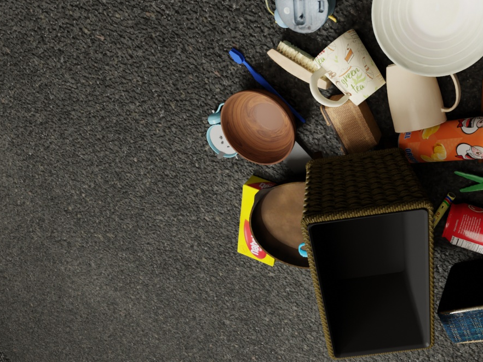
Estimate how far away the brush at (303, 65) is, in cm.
84.6
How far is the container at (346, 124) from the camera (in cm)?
86.1
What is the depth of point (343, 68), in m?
0.743
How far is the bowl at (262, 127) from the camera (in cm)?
92.5
